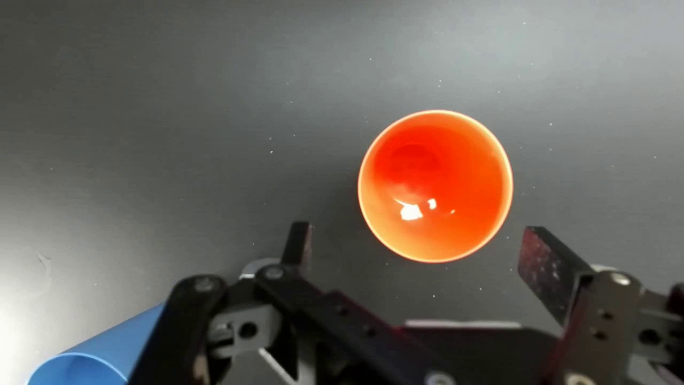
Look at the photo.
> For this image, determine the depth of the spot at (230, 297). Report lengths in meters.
0.112
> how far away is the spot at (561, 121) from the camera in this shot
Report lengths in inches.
14.2
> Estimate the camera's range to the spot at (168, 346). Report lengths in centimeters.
8.5
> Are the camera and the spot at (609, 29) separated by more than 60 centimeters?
no
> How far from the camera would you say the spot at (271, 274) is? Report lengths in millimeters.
114
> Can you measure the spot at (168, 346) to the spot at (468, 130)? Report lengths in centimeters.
20.1
